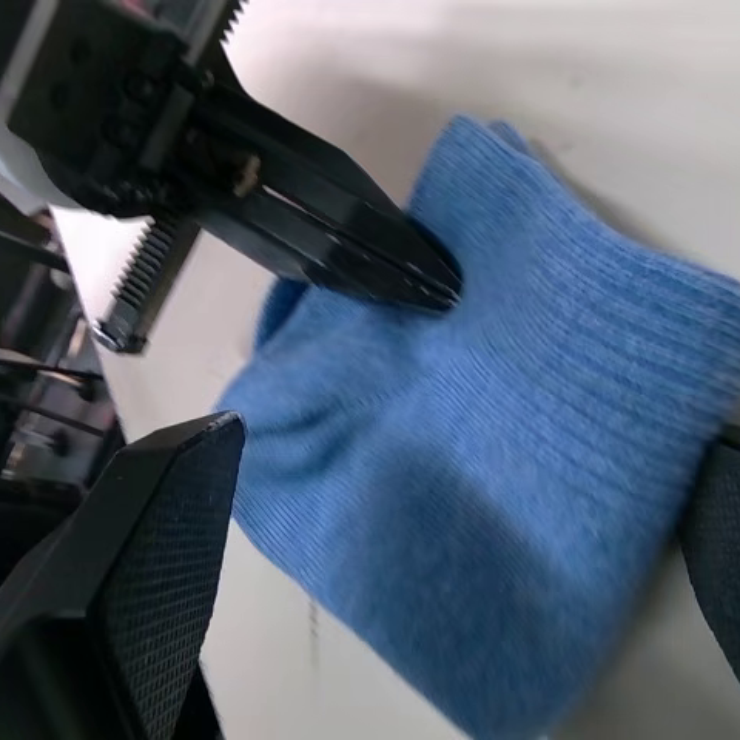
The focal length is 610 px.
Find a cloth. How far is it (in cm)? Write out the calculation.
Position in the image: (466, 477)
Opposite edges: (342, 619), (608, 227)
Size in pixels = √((608 - 342)² + (619 - 227)²) = 474 px
Real size ≈ 8.1 cm
Distance = focal length · real size / size in pixels = 610 · 8.1 / 474 = 10.4 cm
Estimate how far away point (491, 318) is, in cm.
11.7
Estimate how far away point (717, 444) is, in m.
0.08
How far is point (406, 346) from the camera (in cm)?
13.1
